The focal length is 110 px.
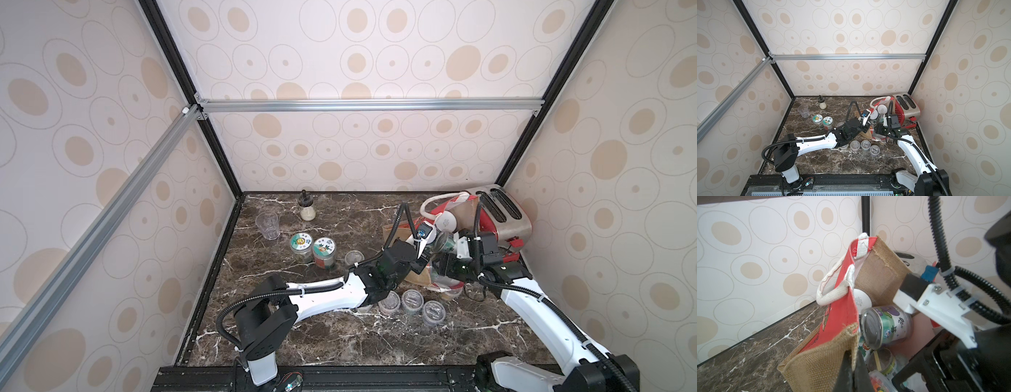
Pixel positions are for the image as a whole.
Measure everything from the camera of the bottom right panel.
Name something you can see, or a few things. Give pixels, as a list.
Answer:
- canvas bag (822, 365)

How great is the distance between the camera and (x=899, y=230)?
48.8cm

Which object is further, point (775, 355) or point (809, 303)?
point (809, 303)

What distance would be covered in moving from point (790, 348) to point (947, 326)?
1.414ft

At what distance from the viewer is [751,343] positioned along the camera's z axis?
404 millimetres

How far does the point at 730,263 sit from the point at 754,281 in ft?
0.26

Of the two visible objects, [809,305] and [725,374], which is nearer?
[725,374]

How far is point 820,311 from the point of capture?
1.624ft

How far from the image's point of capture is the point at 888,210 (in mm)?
490

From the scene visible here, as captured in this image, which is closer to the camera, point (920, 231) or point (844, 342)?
point (844, 342)

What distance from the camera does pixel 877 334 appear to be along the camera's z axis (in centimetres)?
20.5

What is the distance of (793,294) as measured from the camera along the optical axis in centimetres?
51.5

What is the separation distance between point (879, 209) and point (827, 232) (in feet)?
0.88

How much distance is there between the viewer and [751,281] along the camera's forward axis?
1.317 feet

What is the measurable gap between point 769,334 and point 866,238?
488mm

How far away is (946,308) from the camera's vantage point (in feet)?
0.37

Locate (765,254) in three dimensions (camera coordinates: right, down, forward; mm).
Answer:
(-316, -132, 395)

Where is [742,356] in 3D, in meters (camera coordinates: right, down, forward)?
(-0.375, 0.199, 0.372)
